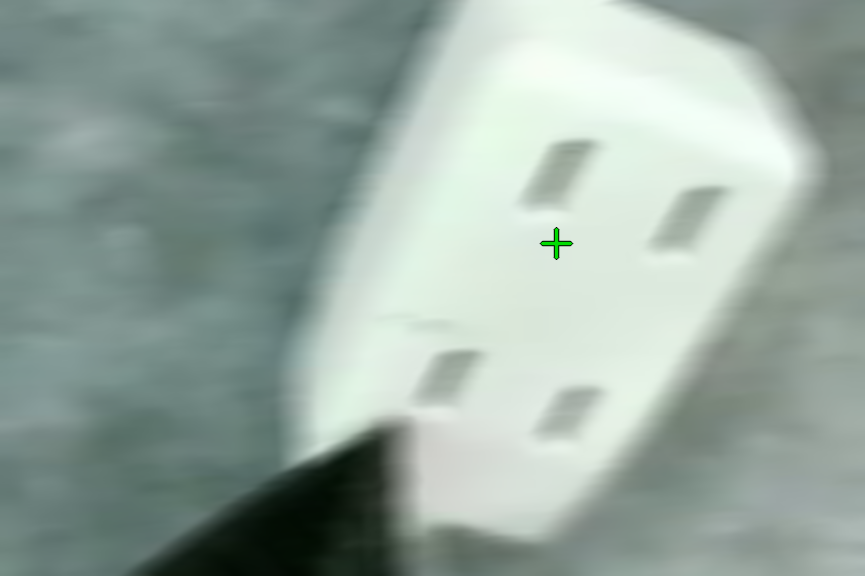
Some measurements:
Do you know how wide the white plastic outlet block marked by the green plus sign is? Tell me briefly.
Looks like 3.3 centimetres.
